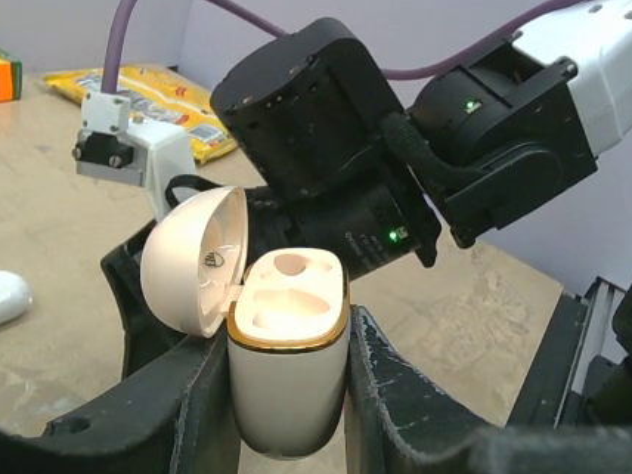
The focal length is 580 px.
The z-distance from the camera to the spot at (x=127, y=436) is 7 centimeters.
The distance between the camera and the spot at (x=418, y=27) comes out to 75 centimeters.
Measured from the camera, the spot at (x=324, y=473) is 37 centimeters away.
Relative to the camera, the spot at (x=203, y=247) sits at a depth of 11 centimeters.
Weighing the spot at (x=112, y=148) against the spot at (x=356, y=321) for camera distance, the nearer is the spot at (x=356, y=321).
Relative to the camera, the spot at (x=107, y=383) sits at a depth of 38 centimeters.
